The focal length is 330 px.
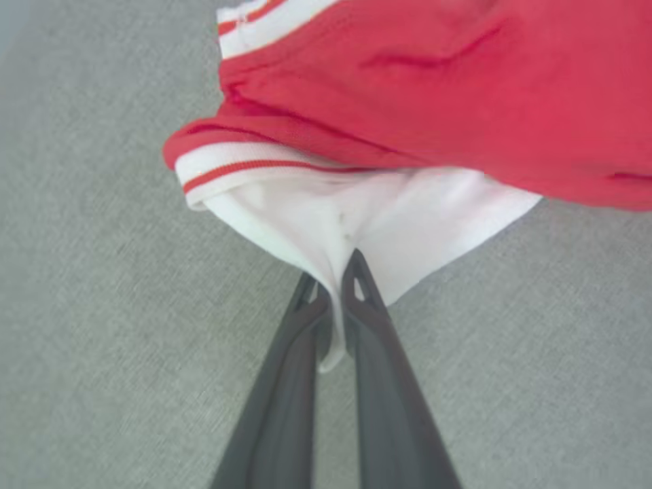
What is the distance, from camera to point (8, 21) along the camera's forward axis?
7.80 inches

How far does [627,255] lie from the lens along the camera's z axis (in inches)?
5.83

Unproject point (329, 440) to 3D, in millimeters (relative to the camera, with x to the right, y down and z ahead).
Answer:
(2, 99, 169)

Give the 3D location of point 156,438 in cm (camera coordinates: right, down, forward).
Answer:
(-9.0, 10.3, 18.1)

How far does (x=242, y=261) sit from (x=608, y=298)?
0.600 feet

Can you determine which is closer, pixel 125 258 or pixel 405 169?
pixel 405 169

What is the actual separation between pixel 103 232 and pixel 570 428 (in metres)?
0.265

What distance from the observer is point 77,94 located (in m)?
0.187

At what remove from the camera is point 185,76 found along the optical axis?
17.2 centimetres

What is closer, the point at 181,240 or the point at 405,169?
the point at 405,169

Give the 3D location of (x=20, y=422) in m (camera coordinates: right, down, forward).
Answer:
(-0.176, 0.103, 0.196)

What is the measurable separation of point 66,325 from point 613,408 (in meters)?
0.294

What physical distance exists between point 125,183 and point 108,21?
0.094m

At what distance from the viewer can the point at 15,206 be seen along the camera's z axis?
19.5 cm

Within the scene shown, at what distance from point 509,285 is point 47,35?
11.52 inches

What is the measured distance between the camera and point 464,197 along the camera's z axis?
135mm

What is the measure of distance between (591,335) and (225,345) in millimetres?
184

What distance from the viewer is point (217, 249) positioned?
17.1 centimetres

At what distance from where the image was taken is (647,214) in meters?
0.146

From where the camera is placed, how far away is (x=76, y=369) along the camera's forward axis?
18.7 centimetres

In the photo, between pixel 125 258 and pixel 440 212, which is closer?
pixel 440 212
